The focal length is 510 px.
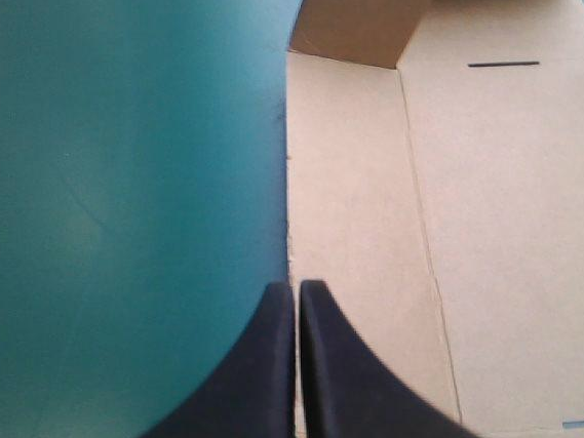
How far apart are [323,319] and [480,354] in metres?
0.256

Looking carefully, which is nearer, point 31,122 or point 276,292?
point 276,292

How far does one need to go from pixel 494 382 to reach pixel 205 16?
380 mm

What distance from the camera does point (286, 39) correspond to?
1.466 ft

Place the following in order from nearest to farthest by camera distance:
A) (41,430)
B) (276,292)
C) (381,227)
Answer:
1. (276,292)
2. (41,430)
3. (381,227)

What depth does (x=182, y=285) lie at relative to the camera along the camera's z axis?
0.344 meters

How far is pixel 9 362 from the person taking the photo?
0.325 metres

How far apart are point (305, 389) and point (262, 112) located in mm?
330

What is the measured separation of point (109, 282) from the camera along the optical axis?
0.346m

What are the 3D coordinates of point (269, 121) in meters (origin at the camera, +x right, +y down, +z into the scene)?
(-0.018, -0.079, 0.405)

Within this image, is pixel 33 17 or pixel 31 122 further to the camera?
pixel 33 17

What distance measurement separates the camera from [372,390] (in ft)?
0.245

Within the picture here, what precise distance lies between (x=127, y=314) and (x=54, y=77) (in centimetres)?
22.9

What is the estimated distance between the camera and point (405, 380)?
31.4cm

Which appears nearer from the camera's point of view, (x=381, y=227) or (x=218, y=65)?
(x=381, y=227)

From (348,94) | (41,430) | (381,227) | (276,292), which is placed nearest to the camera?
(276,292)

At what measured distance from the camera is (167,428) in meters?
0.066

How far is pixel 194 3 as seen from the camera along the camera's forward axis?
0.472 metres

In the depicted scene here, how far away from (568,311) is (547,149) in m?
0.126

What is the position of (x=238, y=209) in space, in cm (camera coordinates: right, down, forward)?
(-3.9, -0.7, 36.8)

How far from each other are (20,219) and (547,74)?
0.429 metres

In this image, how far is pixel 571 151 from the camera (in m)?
0.384

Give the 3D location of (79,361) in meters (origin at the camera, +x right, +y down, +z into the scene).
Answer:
(-0.132, 0.088, 0.324)
